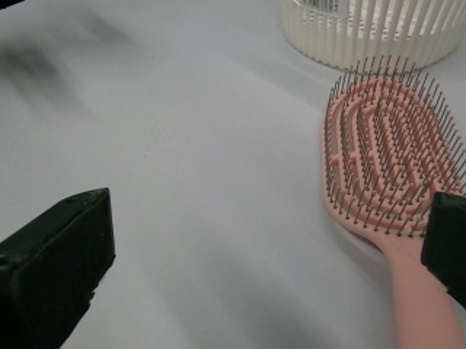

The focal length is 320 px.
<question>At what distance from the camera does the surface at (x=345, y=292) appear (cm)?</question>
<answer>14.9 cm</answer>
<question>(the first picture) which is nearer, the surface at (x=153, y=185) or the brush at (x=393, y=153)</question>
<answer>the brush at (x=393, y=153)</answer>
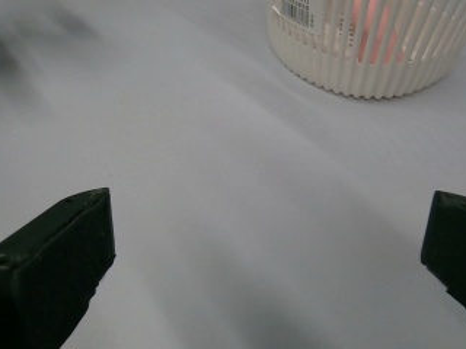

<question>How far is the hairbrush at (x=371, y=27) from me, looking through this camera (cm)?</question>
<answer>18.0 cm</answer>
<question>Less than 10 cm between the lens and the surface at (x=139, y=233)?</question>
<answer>no</answer>
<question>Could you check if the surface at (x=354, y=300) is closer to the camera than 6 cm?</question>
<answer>no</answer>
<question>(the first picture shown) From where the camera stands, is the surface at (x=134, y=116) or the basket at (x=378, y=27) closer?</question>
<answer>the basket at (x=378, y=27)</answer>
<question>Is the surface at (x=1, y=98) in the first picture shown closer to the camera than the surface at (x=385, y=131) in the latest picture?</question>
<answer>no</answer>
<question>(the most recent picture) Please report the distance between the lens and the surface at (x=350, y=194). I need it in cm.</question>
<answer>18.1 cm</answer>
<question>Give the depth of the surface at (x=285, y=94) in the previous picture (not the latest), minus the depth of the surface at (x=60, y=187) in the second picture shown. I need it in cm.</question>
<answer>3.6 cm</answer>
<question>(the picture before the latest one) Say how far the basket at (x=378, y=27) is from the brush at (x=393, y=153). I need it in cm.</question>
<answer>9.1 cm</answer>
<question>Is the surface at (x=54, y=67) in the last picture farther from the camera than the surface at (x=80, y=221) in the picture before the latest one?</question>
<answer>yes</answer>
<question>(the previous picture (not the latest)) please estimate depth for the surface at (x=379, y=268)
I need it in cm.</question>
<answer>15.4 cm</answer>
